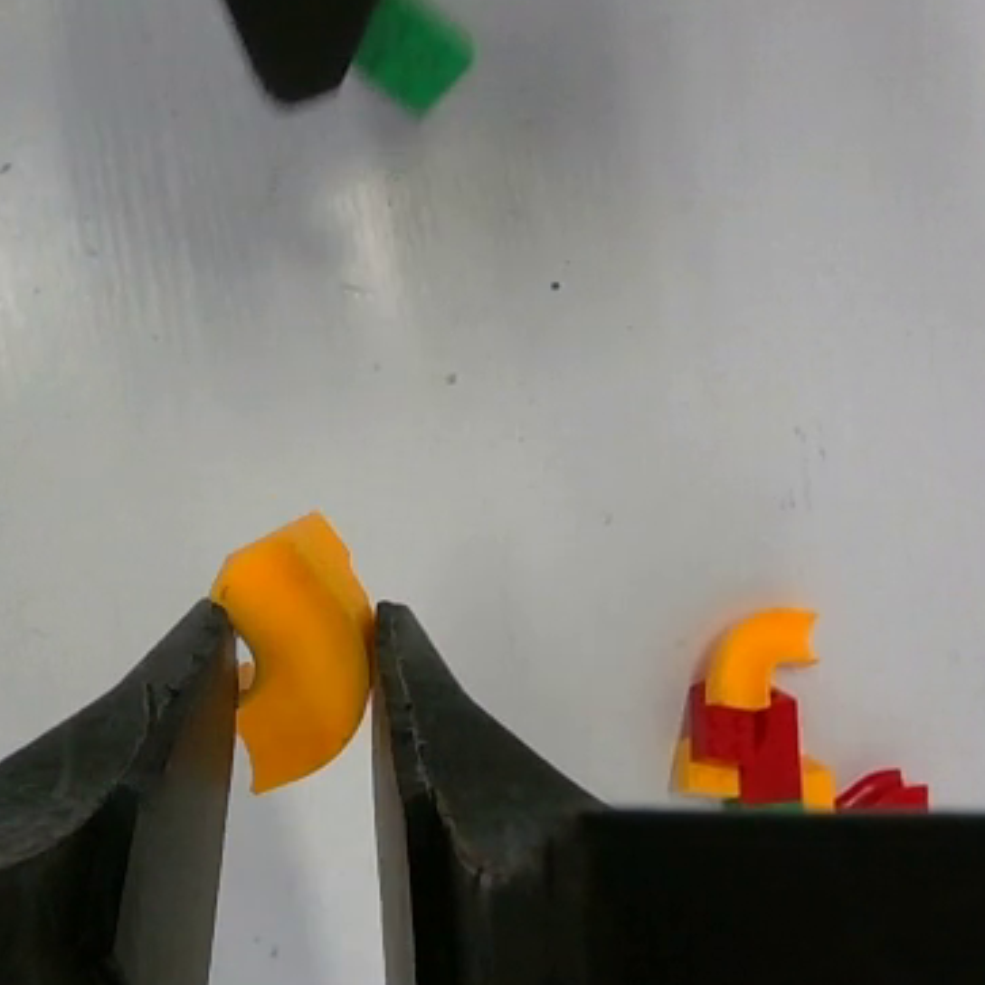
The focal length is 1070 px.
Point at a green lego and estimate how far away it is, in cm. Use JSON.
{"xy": [413, 52], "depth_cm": 30.5}
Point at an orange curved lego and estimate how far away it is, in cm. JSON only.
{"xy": [294, 595], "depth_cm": 13.4}
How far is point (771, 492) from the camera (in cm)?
32.7
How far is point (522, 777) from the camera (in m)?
0.086
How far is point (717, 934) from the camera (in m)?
0.032
